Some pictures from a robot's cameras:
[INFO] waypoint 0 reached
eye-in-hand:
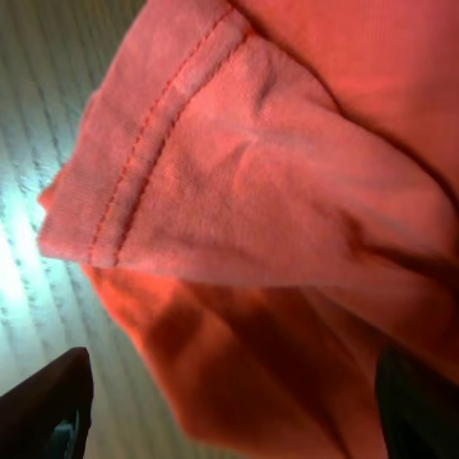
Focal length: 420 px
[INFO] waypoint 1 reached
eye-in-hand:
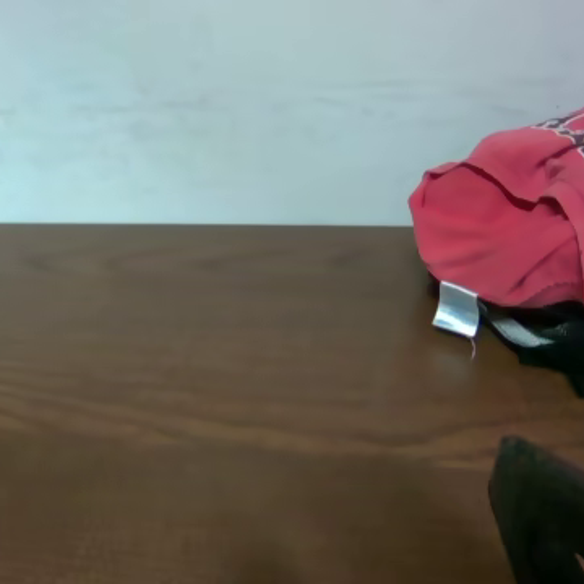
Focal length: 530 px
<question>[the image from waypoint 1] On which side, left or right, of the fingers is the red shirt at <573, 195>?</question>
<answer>The red shirt at <573, 195>? right.</answer>
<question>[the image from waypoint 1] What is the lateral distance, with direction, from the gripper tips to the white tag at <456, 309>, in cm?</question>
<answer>17.6 cm right to line up with the white tag at <456, 309>.</answer>
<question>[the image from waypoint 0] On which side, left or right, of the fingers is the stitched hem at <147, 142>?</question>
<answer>Left for the stitched hem at <147, 142>.</answer>
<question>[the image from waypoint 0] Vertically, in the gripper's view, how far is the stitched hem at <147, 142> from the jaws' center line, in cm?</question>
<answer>You need 4.2 cm up.</answer>
